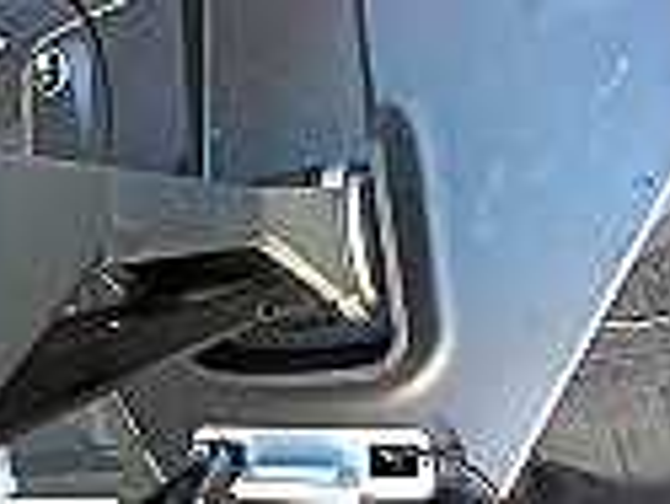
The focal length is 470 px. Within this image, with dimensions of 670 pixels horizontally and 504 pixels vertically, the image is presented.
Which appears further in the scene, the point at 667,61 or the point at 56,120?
the point at 56,120

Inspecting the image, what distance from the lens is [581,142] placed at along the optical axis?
13.80 inches

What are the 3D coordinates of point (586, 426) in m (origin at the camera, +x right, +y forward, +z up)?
(0.334, 0.646, -0.232)

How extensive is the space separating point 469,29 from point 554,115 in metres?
0.097

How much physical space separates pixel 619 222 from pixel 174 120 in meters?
0.403

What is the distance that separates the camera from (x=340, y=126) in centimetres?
42.8

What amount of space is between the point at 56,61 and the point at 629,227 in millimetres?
585

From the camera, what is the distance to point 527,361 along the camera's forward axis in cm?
35.6

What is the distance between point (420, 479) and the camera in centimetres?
37.7

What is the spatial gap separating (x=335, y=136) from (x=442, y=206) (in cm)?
12.0

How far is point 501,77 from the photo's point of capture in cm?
36.9

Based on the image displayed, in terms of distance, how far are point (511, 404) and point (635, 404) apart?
14.74 inches

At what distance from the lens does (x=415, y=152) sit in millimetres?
390

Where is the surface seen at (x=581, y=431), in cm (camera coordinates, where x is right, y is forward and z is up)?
(32.9, 65.0, -24.1)

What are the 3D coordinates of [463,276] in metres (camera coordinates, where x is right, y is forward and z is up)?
(0.099, 0.373, -0.019)

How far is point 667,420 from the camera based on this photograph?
0.615 meters

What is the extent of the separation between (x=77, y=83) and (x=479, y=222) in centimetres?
45.6

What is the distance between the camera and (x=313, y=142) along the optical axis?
17.26 inches

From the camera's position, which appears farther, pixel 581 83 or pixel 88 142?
pixel 88 142

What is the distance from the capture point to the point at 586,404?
2.109ft
